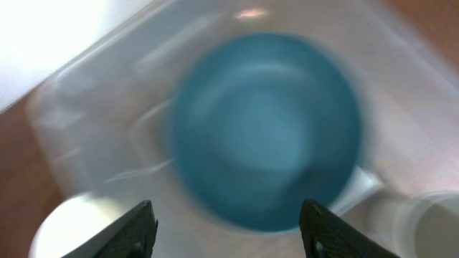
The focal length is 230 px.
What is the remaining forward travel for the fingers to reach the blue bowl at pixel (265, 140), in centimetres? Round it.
16 centimetres ahead.

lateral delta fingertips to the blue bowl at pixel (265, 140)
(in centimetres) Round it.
Looks like 4 centimetres to the right.

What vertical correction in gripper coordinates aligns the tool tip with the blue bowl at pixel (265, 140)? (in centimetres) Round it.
Shift 6 centimetres down.

